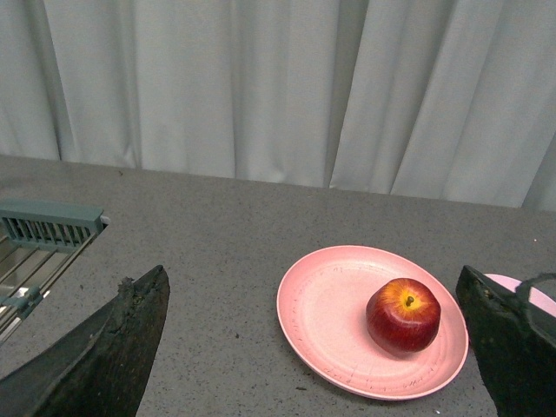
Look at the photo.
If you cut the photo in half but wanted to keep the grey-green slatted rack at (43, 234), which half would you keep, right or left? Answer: Left.
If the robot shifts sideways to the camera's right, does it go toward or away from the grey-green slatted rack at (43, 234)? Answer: Away from.
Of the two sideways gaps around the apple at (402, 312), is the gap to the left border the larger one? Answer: Yes.
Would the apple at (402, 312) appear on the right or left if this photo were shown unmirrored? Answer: Right.
